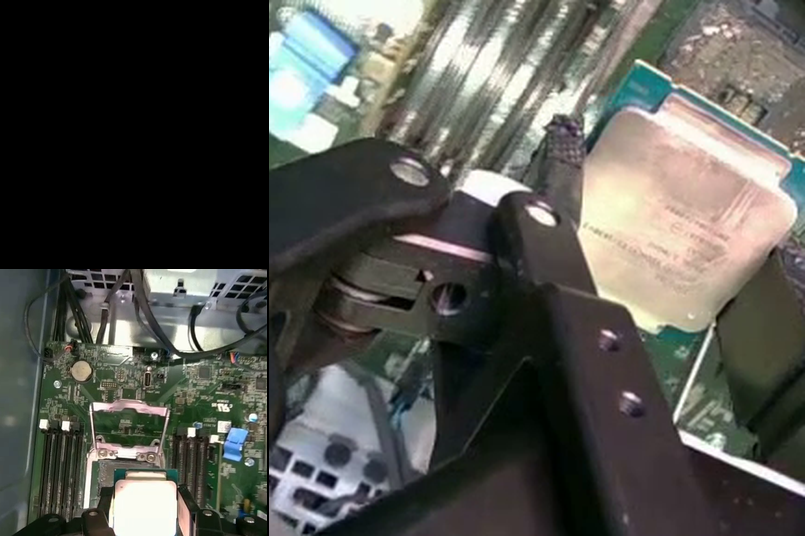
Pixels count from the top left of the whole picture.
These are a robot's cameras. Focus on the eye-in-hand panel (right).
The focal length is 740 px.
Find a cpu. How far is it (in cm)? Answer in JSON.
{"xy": [698, 197], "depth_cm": 14.2}
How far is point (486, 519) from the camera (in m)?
0.065
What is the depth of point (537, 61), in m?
0.190
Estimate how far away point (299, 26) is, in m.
0.186
